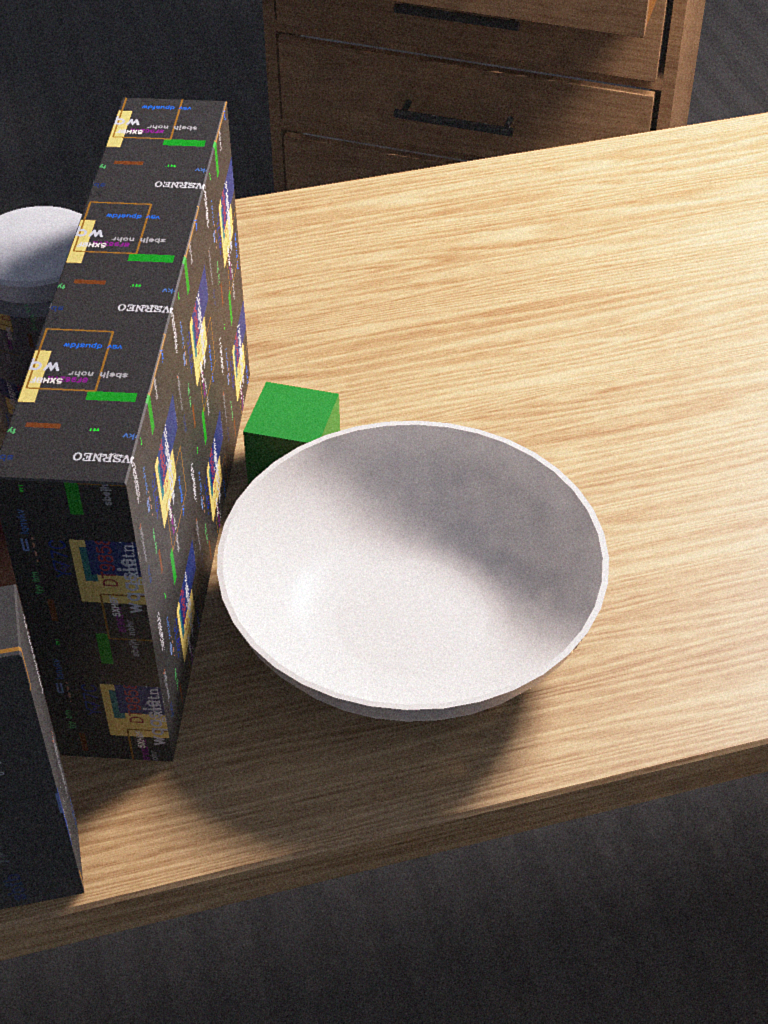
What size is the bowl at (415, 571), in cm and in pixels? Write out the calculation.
True size ≈ 19.4 cm
Opposite edges: (217, 571), (607, 571)
Size in the image = 607 − 217 = 390 px
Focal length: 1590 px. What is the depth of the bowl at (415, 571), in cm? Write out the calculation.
Depth = focal length × true size ÷ size in the image = 1590 × 19.4 ÷ 390 = 79.1 cm
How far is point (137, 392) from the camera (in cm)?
67.5
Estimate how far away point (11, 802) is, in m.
0.66
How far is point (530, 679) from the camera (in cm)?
74.2
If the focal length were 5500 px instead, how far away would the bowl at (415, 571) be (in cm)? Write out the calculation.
Depth = focal length × true size ÷ size in the image = 5500 × 19.4 ÷ 390 = 273.6 cm
